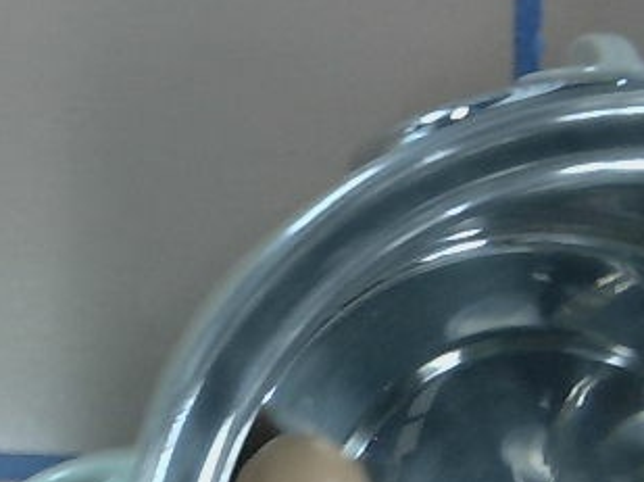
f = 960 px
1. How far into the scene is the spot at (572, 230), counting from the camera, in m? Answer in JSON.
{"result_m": 0.291}
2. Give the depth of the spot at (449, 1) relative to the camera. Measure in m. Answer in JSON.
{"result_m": 0.359}
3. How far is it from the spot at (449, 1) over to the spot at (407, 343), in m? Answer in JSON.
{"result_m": 0.132}
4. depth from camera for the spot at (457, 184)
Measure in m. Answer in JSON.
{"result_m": 0.235}
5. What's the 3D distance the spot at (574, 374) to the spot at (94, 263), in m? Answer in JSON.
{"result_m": 0.166}
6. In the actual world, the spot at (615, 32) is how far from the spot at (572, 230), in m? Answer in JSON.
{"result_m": 0.108}
